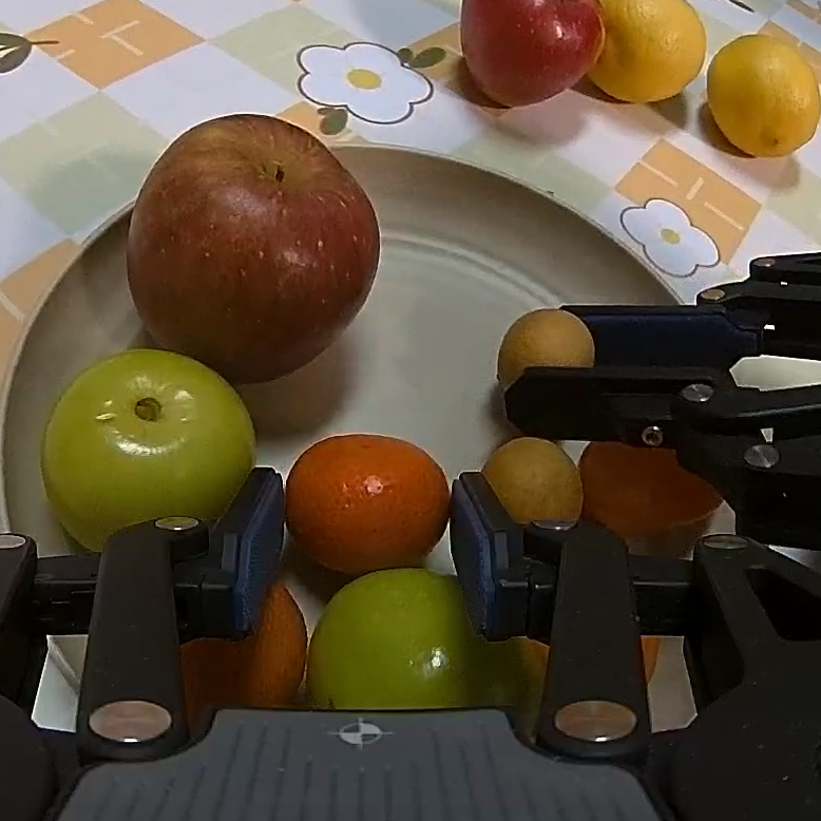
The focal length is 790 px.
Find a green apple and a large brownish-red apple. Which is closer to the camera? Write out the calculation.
Green apple: at (146, 439), depth ≈ 14.7 cm
Large brownish-red apple: at (251, 244), depth ≈ 16.8 cm
Compare the depths: 14.7 < 16.8
Closer: green apple
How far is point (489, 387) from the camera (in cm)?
21.8
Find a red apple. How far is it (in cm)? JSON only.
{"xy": [533, 30], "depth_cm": 27.8}
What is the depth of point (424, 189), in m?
0.245
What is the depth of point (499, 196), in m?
0.244
